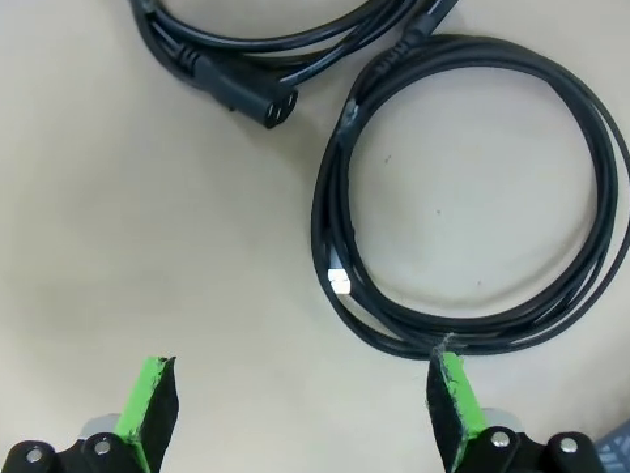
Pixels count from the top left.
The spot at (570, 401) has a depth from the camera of 26.4 cm.
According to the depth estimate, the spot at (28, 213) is 23.7 cm from the camera.
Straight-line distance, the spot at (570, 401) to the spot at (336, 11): 27.2 cm.
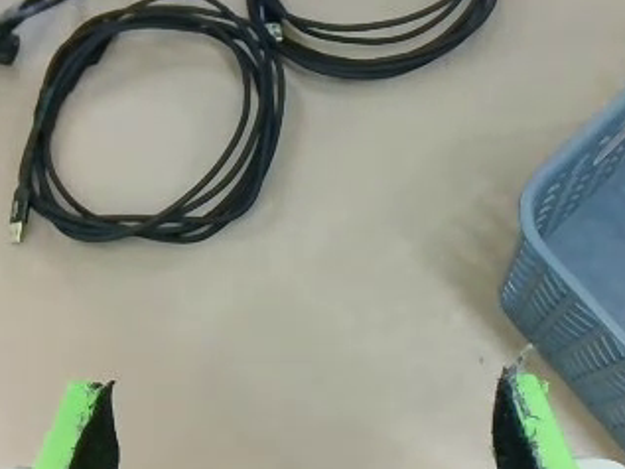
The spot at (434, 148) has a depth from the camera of 41.9 cm.
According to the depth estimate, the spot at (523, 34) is 43.9 cm from the camera.
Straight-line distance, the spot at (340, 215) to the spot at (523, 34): 17.3 cm.
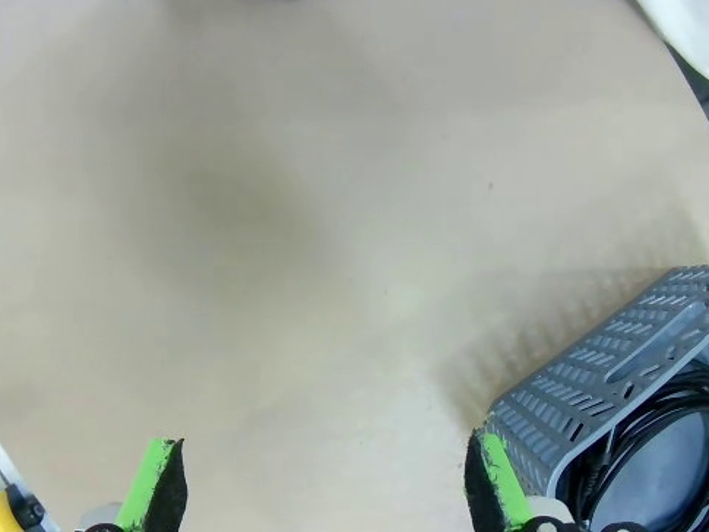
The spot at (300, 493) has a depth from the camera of 32.9 cm.
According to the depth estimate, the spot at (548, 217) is 34.0 cm from the camera.
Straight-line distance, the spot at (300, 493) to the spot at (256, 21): 31.7 cm.
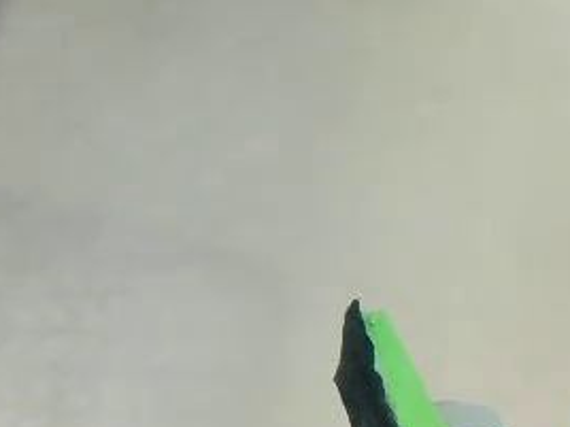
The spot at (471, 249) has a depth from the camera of 32.1 cm.
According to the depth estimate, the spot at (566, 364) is 33.2 cm from the camera.
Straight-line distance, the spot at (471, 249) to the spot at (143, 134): 14.4 cm.
